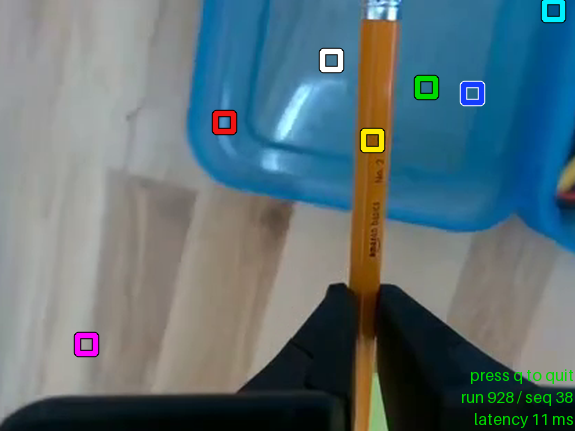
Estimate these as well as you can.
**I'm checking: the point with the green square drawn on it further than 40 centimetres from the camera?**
No

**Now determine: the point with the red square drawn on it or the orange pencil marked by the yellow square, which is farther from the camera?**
The point with the red square drawn on it

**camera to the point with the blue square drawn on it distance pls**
19.9 centimetres

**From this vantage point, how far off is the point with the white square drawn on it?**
20.0 centimetres

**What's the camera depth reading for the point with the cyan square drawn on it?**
18.7 centimetres

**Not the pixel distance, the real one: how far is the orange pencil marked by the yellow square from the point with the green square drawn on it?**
13.1 centimetres

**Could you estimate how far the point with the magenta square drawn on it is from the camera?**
21.4 centimetres

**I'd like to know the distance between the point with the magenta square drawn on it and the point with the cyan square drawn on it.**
25.9 centimetres

